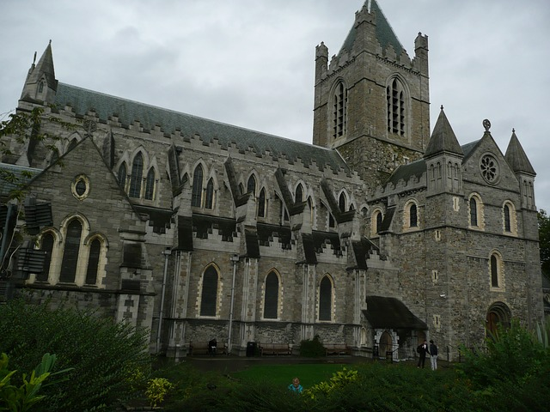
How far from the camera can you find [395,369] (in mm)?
10328

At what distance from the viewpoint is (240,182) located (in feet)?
102

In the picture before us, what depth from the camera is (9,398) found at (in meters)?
3.68

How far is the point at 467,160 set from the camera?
3053 cm

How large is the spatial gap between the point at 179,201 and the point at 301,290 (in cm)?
905

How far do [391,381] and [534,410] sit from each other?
3683 millimetres

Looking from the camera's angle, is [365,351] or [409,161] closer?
[365,351]

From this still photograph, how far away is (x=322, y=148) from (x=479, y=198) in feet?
48.2

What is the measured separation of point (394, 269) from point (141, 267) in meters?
20.8

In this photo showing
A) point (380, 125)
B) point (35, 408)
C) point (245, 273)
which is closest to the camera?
point (35, 408)

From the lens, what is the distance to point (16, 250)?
39.3 feet

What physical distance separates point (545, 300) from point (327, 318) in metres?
23.7

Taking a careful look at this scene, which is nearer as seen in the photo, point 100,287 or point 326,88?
point 100,287

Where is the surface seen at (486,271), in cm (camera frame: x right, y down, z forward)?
(1413, 438, 2956)

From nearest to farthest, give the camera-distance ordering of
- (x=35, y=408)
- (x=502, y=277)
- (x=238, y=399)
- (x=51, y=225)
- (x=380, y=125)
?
(x=35, y=408) → (x=238, y=399) → (x=51, y=225) → (x=502, y=277) → (x=380, y=125)

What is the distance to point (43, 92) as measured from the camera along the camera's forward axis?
86.5 ft

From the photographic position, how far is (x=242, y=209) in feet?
89.1

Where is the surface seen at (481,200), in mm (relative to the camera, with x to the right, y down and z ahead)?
(14207, -384, 30469)

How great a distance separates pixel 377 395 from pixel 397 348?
19.9 metres

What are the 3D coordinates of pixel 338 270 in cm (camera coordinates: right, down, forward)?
(411, 422, 2881)

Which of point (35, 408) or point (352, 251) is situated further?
point (352, 251)

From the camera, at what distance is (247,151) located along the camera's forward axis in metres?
32.1

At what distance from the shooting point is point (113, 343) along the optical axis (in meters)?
6.76
